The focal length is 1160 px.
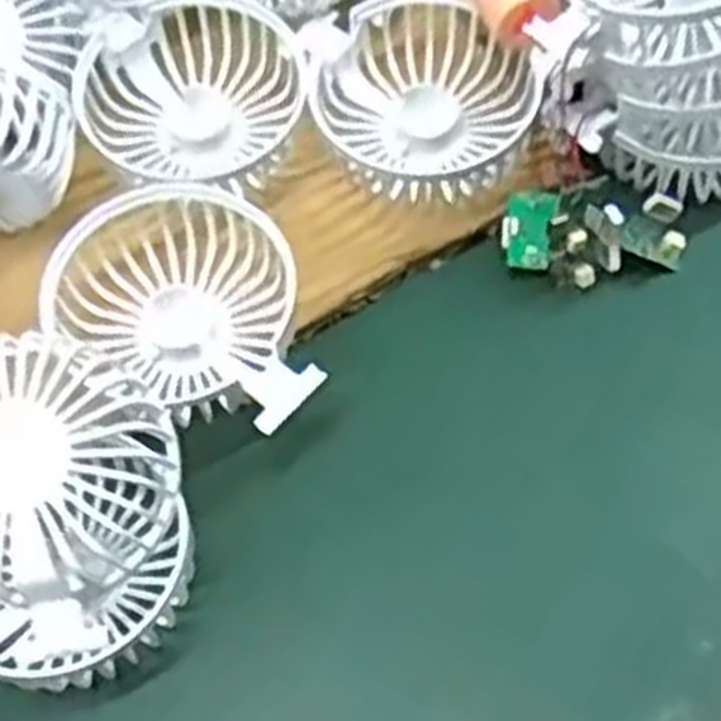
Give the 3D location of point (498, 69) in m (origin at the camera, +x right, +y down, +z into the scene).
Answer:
(0.056, -0.115, 0.478)

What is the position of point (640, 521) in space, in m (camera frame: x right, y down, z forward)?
(0.098, 0.056, 0.398)

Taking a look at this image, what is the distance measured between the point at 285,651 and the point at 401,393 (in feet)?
0.36

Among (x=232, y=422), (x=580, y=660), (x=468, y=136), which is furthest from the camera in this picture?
(x=468, y=136)

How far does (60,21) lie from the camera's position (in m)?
0.49

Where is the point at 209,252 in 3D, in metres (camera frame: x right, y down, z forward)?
(-0.058, -0.041, 0.453)

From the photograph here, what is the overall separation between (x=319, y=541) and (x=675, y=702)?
0.433 ft

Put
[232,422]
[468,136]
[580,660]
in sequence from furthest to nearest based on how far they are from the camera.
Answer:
1. [468,136]
2. [232,422]
3. [580,660]

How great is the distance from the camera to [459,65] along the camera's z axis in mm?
490

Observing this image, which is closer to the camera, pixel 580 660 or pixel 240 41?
pixel 580 660

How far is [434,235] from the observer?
18.33 inches

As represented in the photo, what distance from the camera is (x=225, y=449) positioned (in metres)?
0.42

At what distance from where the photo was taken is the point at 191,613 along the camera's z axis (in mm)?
386

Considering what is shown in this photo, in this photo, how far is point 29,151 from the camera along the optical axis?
17.16 inches

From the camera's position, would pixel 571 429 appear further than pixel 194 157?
No

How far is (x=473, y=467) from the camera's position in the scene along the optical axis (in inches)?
16.57

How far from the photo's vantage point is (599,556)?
39.4 cm

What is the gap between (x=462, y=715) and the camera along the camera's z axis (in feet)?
1.22

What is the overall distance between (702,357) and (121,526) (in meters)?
0.22

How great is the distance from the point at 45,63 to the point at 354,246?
0.457ft

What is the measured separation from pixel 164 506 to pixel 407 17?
0.23m

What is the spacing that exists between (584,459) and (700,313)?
75 millimetres

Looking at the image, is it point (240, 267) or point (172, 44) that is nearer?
point (240, 267)
